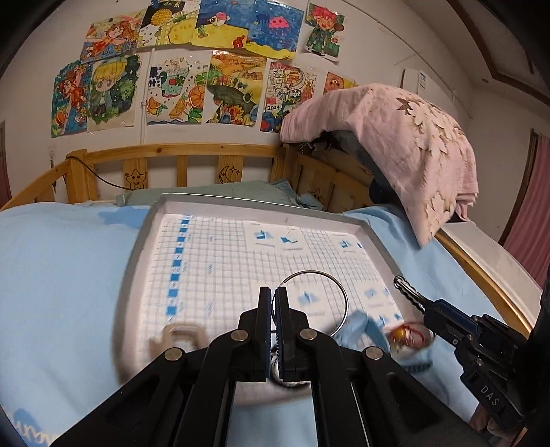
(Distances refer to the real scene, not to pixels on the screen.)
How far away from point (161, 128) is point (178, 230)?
785mm

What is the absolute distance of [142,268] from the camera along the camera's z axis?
0.641 ft

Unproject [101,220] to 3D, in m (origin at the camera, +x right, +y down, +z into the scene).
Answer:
(-0.227, -0.026, 0.215)

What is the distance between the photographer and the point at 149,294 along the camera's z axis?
186 millimetres

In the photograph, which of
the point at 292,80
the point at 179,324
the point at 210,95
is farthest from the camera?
the point at 292,80

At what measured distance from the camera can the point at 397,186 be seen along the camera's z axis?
0.410 meters

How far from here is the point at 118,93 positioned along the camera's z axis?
0.568 meters

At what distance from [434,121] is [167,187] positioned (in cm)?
104.1

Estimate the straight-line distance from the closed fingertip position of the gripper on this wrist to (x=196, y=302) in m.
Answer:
0.105

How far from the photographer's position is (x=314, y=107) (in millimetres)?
693

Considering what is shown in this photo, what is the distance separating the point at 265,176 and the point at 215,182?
0.261m

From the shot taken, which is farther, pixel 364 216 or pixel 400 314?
pixel 364 216

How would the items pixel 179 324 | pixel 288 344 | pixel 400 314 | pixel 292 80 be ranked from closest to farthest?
pixel 288 344
pixel 179 324
pixel 400 314
pixel 292 80

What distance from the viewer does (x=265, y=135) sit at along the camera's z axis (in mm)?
956

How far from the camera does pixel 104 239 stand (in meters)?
0.194

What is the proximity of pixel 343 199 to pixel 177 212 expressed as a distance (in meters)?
0.603

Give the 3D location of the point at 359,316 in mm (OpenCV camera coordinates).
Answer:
(90, 79, 194)

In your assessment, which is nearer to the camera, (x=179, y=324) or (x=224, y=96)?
(x=179, y=324)

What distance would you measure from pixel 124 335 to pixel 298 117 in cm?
91.6

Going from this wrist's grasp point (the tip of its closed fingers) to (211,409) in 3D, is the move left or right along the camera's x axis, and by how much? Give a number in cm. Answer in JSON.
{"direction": "left", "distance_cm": 1.7}

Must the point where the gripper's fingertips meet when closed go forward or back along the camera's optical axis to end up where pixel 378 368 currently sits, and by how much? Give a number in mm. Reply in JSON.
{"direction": "back", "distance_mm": 73}

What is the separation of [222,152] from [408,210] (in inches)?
31.40

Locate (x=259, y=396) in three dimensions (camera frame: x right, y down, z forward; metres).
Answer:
(-0.010, 0.135, 0.147)

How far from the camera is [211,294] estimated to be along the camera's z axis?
210mm

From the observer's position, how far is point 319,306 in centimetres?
24.0

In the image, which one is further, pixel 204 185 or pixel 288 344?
pixel 204 185

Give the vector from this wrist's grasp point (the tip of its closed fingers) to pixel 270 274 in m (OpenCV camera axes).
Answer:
(-0.001, 0.008, 0.124)
